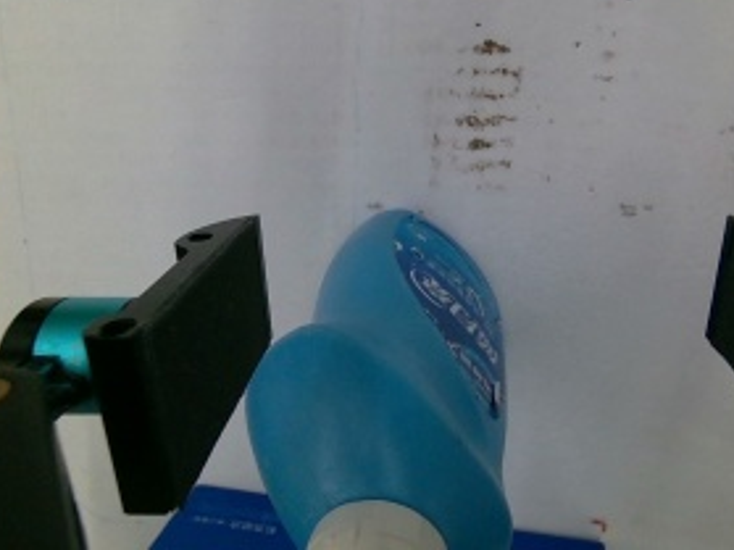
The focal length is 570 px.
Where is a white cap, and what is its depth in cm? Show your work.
Position in the image: (372, 525)
Edge pixels: (319, 525), (432, 525)
Apparent span = 432 - 319 = 113 px
Real span ~ 2.5 cm
Distance from the camera = focal length * real span / apparent span = 570 * 2.5 / 113 = 12.6 cm
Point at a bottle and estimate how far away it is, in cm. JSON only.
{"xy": [374, 401], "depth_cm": 13.9}
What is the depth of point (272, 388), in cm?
14.5
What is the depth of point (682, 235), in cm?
28.6
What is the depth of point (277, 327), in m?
0.312
